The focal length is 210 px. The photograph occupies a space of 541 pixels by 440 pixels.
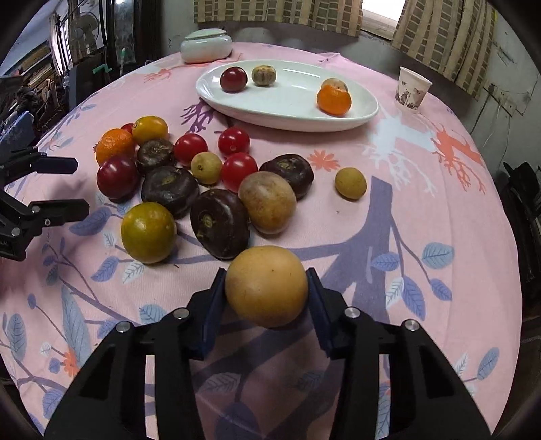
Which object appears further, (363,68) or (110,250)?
(363,68)

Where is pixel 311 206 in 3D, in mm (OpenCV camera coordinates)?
(34, -11, 157)

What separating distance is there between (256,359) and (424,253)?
150 mm

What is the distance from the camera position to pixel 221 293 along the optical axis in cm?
10.3

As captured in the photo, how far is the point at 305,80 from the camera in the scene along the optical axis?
294mm

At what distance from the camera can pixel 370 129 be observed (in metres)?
0.231

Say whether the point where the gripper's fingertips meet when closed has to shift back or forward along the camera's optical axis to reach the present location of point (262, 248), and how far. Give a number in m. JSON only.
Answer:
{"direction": "back", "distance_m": 0.018}

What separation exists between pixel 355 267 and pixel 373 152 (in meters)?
0.143

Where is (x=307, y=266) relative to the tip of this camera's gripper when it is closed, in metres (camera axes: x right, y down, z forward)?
(0.025, -0.007, 0.001)

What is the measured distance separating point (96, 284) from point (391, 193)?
10.16 inches

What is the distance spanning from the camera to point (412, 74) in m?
0.232

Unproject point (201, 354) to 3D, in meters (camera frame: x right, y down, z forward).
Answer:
(-0.024, 0.048, 0.061)

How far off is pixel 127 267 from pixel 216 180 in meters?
0.095

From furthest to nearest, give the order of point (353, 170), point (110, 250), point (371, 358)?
point (353, 170) > point (110, 250) > point (371, 358)

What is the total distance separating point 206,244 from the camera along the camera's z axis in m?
0.123

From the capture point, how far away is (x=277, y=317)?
0.306ft

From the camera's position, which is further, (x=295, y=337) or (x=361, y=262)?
(x=361, y=262)

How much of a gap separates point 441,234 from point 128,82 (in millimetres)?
613

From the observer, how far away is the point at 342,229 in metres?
0.148

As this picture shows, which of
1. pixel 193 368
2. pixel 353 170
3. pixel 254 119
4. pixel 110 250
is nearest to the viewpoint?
pixel 193 368

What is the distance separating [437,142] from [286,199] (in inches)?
11.91

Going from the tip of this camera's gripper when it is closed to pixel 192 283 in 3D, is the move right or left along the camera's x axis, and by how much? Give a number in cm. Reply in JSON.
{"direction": "left", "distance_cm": 4.9}

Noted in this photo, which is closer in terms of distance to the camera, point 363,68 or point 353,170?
point 353,170

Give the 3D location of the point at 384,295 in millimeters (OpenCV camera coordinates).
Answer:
(80, 51, 120)

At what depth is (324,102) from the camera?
0.221 meters

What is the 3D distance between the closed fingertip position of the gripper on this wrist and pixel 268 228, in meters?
0.032

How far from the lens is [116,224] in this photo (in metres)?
0.138
